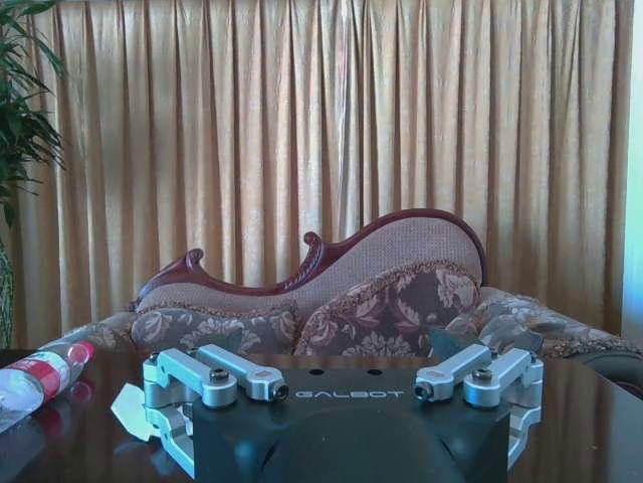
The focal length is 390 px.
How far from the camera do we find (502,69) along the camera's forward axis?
231.8cm

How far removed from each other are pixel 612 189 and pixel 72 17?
3.390m

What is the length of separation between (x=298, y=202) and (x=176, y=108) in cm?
94.8

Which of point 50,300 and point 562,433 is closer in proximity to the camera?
point 562,433

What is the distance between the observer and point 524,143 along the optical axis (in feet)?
7.715

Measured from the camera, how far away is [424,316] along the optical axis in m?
1.538

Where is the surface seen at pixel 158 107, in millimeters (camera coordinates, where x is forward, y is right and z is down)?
(2394, -977, -835)

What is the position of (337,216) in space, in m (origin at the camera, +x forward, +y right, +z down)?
(2.380, 0.117, -0.161)

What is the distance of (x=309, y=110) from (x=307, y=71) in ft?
0.742

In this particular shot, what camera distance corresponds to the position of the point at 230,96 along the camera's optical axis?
2360mm

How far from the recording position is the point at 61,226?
8.006 ft

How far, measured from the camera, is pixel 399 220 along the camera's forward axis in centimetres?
183.4

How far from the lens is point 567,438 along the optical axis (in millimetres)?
423

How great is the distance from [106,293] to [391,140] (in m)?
2.023

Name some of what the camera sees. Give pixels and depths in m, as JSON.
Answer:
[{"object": "bottle", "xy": [36, 377], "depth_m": 0.474}]

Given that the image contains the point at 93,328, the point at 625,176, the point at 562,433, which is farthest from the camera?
the point at 625,176

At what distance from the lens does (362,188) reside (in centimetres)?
237.8

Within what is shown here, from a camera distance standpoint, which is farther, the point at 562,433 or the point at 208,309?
the point at 208,309
